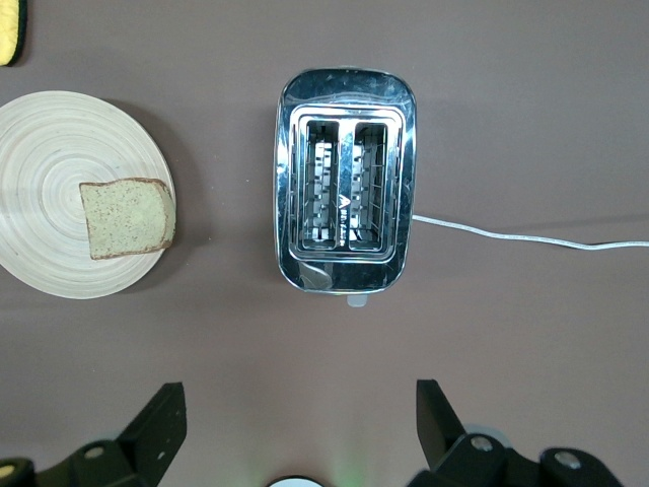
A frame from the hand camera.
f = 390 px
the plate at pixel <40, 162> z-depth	58.1 cm
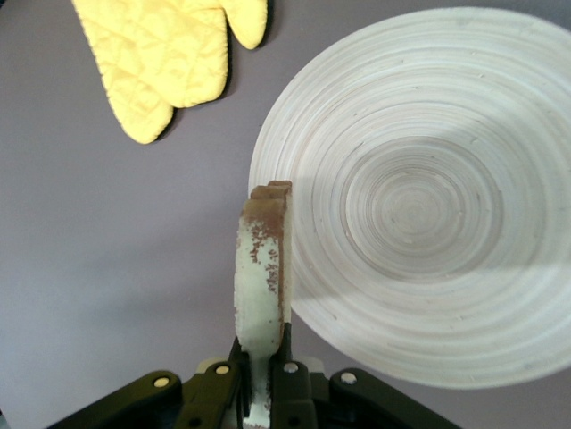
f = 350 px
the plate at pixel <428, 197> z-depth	29.3 cm
